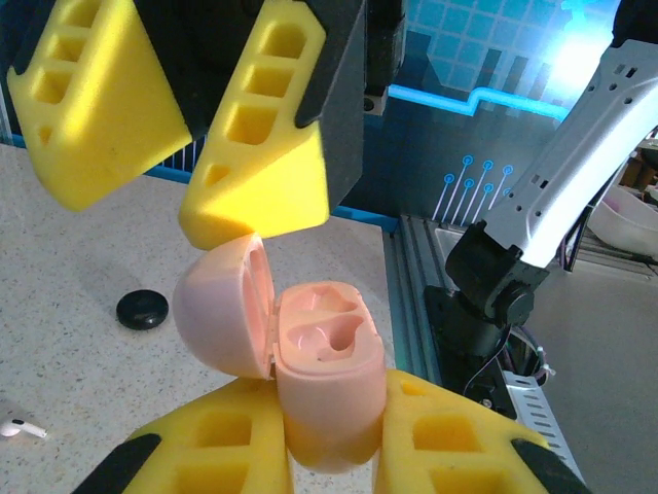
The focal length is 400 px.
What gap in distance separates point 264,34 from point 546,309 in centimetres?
61.1

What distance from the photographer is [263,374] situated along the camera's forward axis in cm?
6.9

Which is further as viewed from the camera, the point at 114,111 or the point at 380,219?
the point at 380,219

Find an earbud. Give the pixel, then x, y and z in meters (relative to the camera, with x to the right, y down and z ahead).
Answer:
[21, 425], at (-0.225, 0.131, 0.290)

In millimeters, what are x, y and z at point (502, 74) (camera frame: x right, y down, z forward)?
(264, -262, 606)

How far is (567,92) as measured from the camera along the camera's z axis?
2.009 feet

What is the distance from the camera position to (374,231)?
26.23 inches

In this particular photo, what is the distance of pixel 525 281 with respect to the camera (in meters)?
0.382

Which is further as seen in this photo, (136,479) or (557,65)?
(557,65)

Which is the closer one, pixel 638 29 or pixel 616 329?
pixel 638 29

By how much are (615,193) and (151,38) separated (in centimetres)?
108.3

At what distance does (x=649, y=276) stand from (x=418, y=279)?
0.507m

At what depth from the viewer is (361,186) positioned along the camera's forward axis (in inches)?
28.15

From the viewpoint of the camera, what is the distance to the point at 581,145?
0.334 m

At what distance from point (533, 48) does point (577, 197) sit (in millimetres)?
351

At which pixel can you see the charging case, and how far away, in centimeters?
(321, 386), 6.4 centimeters

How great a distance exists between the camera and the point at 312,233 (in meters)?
0.621

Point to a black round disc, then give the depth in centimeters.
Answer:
(142,309), 39.5 centimeters

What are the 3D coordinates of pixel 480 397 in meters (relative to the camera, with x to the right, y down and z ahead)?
(0.154, 0.154, 0.404)

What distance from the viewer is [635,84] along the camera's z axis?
1.012 feet
